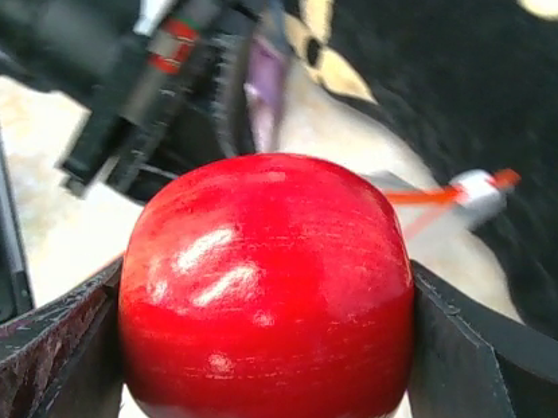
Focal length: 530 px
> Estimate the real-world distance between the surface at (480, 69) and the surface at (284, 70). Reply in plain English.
The actual distance between the surface at (480, 69) and the surface at (284, 70) is close to 26.4 cm.
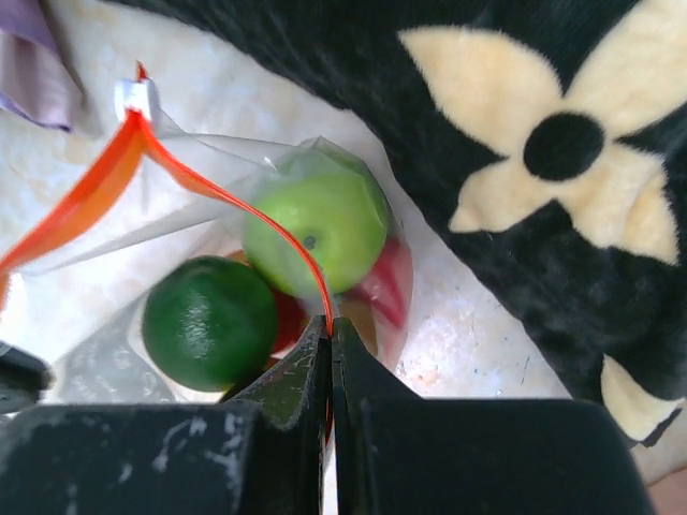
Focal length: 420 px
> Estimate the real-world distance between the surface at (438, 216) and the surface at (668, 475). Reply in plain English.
The actual distance between the surface at (438, 216) and the surface at (668, 475) is close to 28.9 cm.
